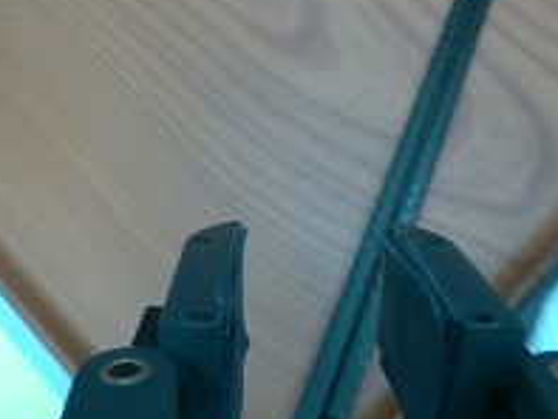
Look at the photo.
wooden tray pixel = (86,94)
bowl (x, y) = Not visible.
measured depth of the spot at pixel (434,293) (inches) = 3.3
